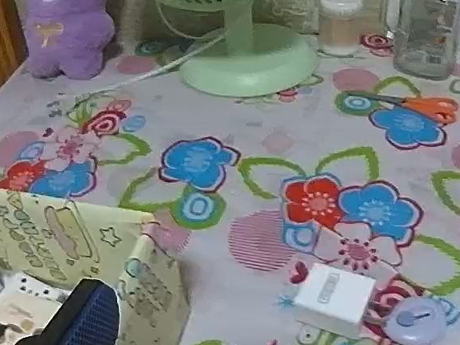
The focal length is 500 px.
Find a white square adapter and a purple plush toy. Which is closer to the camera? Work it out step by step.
White square adapter: pixel (333, 298), depth ≈ 31.2 cm
Purple plush toy: pixel (63, 2), depth ≈ 55.4 cm
Comparison: 31.2 < 55.4
Closer to the camera: white square adapter
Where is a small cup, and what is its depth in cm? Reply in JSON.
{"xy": [339, 22], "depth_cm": 61.7}
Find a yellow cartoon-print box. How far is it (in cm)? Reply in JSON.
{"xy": [136, 323], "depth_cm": 23.8}
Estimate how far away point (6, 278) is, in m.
0.33
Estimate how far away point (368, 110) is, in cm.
53.6
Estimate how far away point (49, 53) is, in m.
0.58
